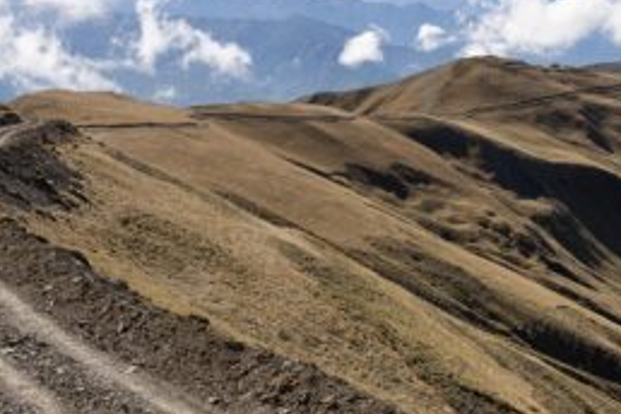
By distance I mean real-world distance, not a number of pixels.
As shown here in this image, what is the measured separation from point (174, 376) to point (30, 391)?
15.1ft

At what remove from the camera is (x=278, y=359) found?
1252 inches

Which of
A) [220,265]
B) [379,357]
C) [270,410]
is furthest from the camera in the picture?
[220,265]

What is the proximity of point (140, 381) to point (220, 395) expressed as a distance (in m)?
2.80

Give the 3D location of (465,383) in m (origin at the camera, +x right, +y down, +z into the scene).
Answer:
(7.65, 8.71, 46.26)

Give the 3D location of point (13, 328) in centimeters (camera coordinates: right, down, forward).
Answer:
(-1049, 438, 3465)

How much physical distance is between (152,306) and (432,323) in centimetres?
3191

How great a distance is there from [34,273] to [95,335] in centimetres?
799

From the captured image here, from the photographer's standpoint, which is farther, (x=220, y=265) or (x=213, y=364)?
(x=220, y=265)

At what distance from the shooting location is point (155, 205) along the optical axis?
70659mm

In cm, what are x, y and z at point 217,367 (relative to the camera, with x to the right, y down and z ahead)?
(-306, 534, 3174)

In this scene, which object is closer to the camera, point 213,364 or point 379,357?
point 213,364

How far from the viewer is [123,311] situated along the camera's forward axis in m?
36.7

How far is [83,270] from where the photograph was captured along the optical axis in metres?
41.6

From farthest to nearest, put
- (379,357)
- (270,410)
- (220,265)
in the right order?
(220,265) > (379,357) > (270,410)

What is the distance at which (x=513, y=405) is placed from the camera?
46.9 meters

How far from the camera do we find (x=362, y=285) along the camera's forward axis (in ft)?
222

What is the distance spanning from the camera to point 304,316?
4915cm

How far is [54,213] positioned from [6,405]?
1276 inches

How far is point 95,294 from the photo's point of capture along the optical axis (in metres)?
38.5

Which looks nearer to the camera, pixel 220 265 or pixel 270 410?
pixel 270 410

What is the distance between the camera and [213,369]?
104 ft

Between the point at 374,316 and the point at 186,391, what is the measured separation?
26.7 metres
